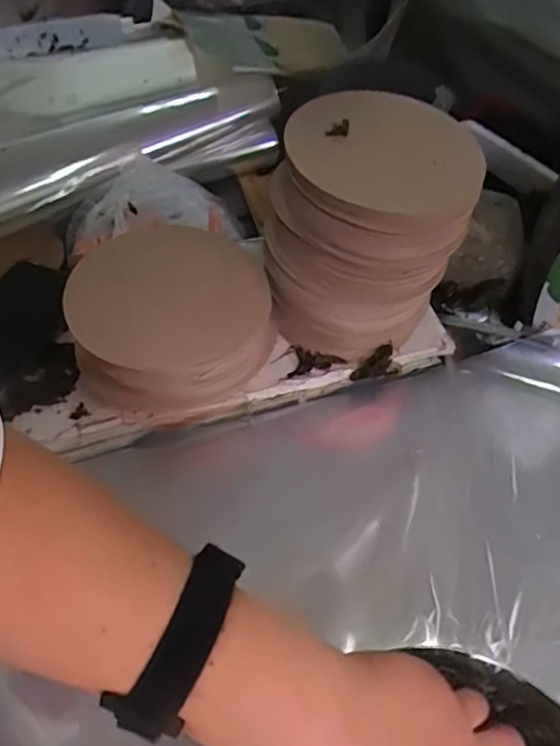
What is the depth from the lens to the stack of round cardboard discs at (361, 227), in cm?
45.4
